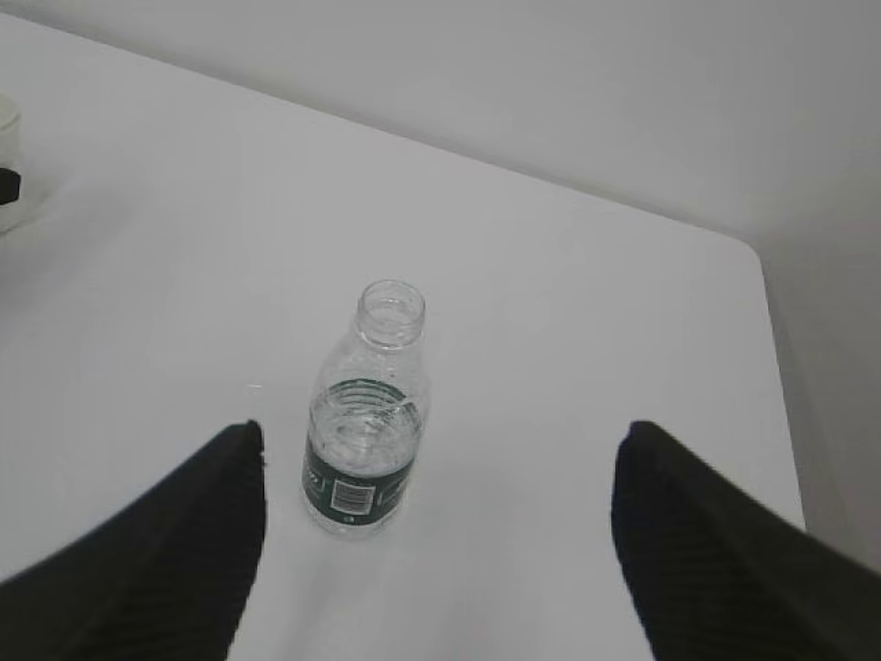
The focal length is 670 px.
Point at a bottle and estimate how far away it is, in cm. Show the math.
Location: (365, 415)
Opposite edges: (311, 399), (427, 411)
Apparent size = √((427 − 311)² + (411 − 399)²) = 117 px
True size ≈ 5.7 cm
Distance from the camera = focal length × true size ÷ apparent size = 670 × 5.7 ÷ 117 = 32.6 cm
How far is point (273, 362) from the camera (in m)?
0.466
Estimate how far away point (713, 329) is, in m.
0.584
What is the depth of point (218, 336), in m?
0.471
